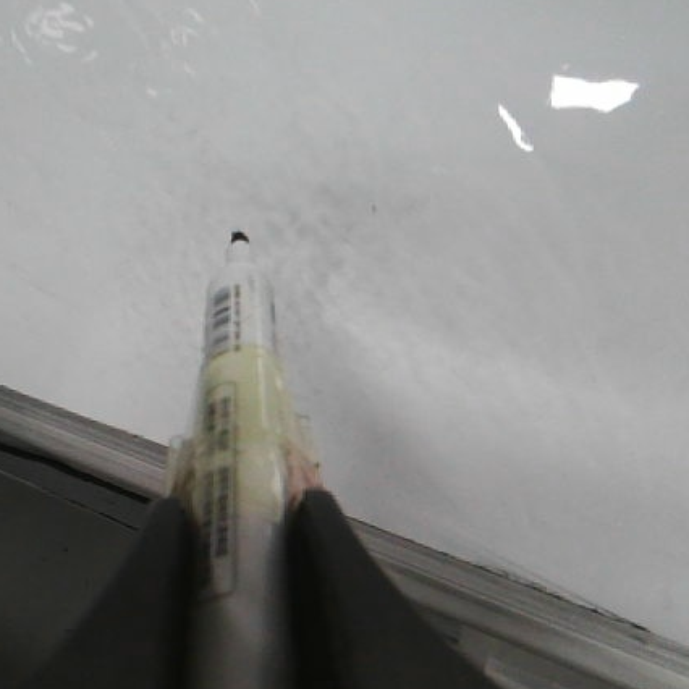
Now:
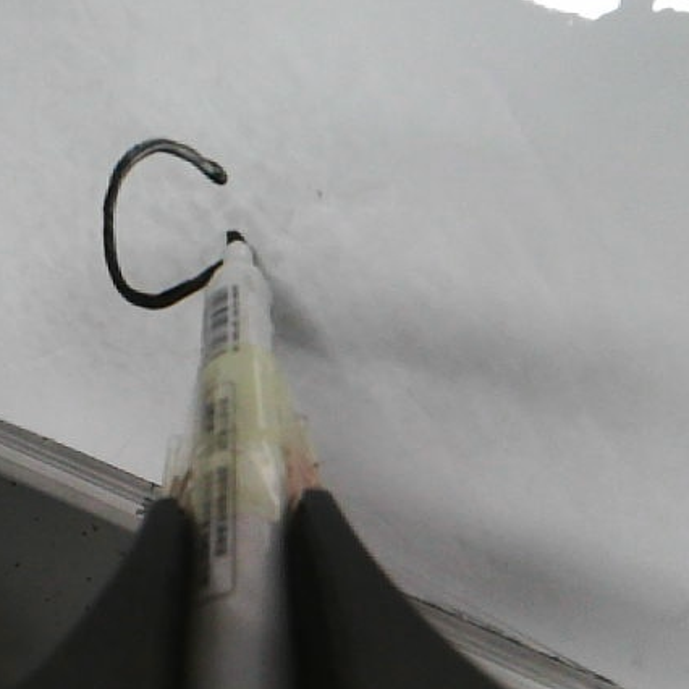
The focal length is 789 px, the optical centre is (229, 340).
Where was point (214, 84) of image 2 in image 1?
[288, 125]
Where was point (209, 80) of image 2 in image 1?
[284, 121]
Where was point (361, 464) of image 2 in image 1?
[414, 440]
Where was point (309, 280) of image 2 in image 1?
[367, 280]
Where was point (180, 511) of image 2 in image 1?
on the gripper
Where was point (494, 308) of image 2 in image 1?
[521, 293]
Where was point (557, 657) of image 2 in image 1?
[594, 609]
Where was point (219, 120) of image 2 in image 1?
[292, 153]
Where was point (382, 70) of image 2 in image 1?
[423, 106]
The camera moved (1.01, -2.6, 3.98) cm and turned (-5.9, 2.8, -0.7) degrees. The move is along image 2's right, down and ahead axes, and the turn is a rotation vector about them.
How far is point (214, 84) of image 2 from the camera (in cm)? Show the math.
Same point in image 1: (288, 125)
Lens distortion: small
Without the rotation = (288, 125) rotated by (5.9, -2.8, 0.7) degrees = (254, 36)
Shift in y = 36 − 84 = -48 px
Pixels from centre = 36 − 340 = -304 px
Depth = (focal length × move down − pixels from centre × move ahead) / shift = (789 × (-2.6) − (-304) × 3.98) / (-48) = (-2051.4 − (-1209.92)) / (-48) = -841.48 / (-48) = 17.5 cm
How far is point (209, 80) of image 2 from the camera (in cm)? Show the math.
Same point in image 1: (284, 121)
Lens distortion: small
Without the rotation = (284, 121) rotated by (5.9, -2.8, 0.7) degrees = (250, 32)
Shift in y = 32 − 80 = -48 px
Pixels from centre = 32 − 340 = -308 px
Depth = (focal length × move down − pixels from centre × move ahead) / shift = (789 × (-2.6) − (-308) × 3.98) / (-48) = (-2051.4 − (-1225.84)) / (-48) = -825.56 / (-48) = 17.2 cm
